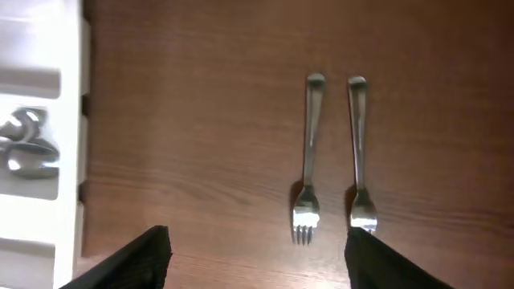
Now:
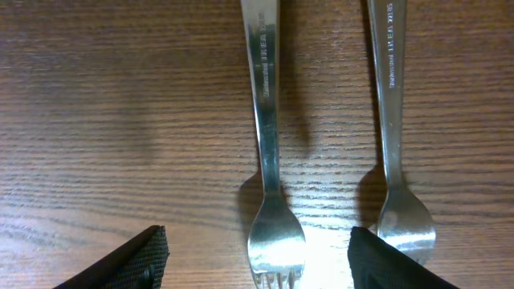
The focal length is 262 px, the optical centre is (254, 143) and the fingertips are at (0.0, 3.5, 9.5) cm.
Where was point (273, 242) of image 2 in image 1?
[305, 213]
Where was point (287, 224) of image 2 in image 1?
[313, 205]
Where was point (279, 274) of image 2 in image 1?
[305, 226]
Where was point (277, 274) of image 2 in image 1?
[303, 226]
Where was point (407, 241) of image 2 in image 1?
[365, 223]
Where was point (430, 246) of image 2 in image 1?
[374, 227]
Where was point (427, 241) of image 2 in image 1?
[374, 225]
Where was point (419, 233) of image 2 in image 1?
[370, 219]
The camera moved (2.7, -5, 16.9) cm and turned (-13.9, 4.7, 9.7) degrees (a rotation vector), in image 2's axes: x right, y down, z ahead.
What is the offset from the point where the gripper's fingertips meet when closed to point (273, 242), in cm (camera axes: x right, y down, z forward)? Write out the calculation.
Same point in image 1: (305, 213)
Lens distortion: small
Without the rotation = (305, 213) rotated by (13.9, -4.7, -9.7) degrees = (287, 140)
Shift in y = 140 - 242 = -102 px
Pixels from centre = 140 - 143 = -3 px
Depth = (focal length * move down - pixels from centre * move ahead) / shift = (262 * (-5) - (-3) * 16.9) / (-102) = (-1310 - (-50.7)) / (-102) = -1259.3 / (-102) = 12.3 cm
Right of the camera = (x - centre x) * depth / focal length = (273 - 254) * 12.3 / 262 = 0.9 cm
Down from the camera = (y - centre y) * depth / focal length = (242 - 143) * 12.3 / 262 = 4.6 cm
From the fingertips = (right, down, depth) - fingertips = (0.9, 4.6, 12.3) - (0.0, 3.5, 9.5) = (0.9, 1.1, 2.8) cm
Between the fingers? no
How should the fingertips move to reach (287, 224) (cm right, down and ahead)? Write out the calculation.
Same point in image 1: (313, 205)
Lens distortion: small
Without the rotation = (313, 205) rotated by (13.9, -4.7, -9.7) degrees = (294, 132)
Shift in y = 132 - 224 = -92 px
Pixels from centre = 132 - 143 = -11 px
Depth = (focal length * move down - pixels from centre * move ahead) / shift = (262 * (-5) - (-11) * 16.9) / (-92) = (-1310 - (-185.9)) / (-92) = -1124.1 / (-92) = 12.2 cm
Right of the camera = (x - centre x) * depth / focal length = (287 - 254) * 12.2 / 262 = 1.5 cm
Down from the camera = (y - centre y) * depth / focal length = (224 - 143) * 12.2 / 262 = 3.8 cm
From the fingertips = (right, down, depth) - fingertips = (1.5, 3.8, 12.2) - (0.0, 3.5, 9.5) = (1.5, 0.3, 2.7) cm
Between the fingers? no
